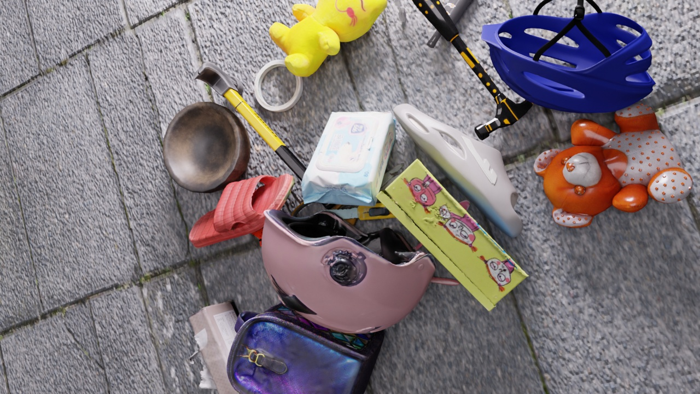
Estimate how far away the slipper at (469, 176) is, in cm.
75.3
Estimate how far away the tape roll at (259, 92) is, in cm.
90.3
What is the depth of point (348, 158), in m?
0.750
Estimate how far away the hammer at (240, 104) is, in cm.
83.8
